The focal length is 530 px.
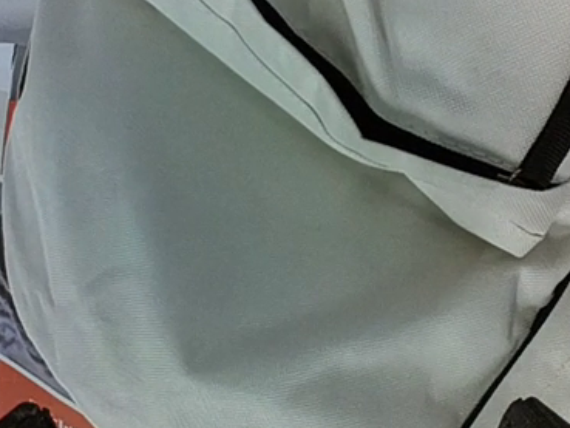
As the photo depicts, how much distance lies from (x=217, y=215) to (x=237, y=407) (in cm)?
6.8

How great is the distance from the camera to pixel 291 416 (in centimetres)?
17.0

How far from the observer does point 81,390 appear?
0.201m

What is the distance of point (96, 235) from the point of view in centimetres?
19.7

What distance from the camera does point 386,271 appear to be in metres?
0.184

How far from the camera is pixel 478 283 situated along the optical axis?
17.2 cm

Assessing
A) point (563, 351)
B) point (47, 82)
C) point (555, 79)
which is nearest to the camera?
point (555, 79)

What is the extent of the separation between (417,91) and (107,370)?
0.492 feet

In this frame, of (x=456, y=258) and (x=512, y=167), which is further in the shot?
(x=456, y=258)

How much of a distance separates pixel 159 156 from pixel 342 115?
0.257ft

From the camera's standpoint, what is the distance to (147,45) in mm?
208

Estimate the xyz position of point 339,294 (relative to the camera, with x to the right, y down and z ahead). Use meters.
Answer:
(0.019, 0.028, 0.184)

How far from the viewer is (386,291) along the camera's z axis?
18.4cm

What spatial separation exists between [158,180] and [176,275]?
3.7cm

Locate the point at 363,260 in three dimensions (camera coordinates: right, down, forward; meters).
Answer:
(0.028, 0.016, 0.186)

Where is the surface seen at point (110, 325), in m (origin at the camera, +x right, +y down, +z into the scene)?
(-0.065, 0.043, 0.191)

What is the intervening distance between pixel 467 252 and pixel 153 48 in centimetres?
14.5

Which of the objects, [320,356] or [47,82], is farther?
[47,82]

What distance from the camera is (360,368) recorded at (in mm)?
172

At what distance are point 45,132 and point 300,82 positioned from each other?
4.81 inches

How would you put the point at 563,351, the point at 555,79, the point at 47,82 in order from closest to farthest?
the point at 555,79 → the point at 563,351 → the point at 47,82

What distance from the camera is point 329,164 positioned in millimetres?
191
